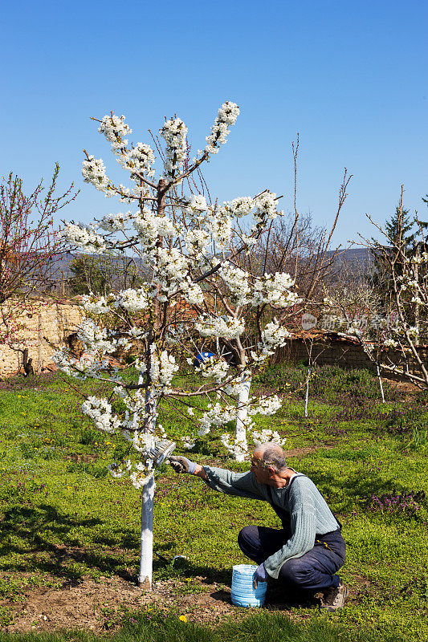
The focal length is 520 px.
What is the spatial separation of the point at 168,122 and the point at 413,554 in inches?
180

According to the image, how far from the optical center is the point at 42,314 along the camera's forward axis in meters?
17.8

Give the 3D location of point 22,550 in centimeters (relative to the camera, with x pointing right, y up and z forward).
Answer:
(-190, -228, 516)

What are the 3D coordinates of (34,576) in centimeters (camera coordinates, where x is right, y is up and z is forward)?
(-159, -227, 461)

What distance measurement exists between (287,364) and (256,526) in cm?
1301

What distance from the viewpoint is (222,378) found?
482 centimetres

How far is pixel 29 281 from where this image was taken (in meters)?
9.15

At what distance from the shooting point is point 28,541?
212 inches

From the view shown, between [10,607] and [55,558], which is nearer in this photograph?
[10,607]

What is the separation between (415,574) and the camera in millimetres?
4578

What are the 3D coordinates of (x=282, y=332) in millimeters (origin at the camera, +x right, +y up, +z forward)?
(608, -104, 4633)

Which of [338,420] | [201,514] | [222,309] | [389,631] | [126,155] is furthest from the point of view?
[222,309]

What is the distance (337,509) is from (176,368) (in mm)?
3417

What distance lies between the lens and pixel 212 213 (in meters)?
4.40

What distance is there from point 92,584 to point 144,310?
8.05ft

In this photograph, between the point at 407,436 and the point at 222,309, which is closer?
the point at 407,436

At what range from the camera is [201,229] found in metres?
4.53

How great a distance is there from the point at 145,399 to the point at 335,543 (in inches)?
77.2

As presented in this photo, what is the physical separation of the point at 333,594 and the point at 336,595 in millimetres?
25

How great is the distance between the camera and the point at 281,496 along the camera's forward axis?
4.15 metres

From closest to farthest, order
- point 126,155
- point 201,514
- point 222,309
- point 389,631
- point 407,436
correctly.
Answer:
point 389,631, point 126,155, point 201,514, point 407,436, point 222,309

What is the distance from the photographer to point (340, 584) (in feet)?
13.8
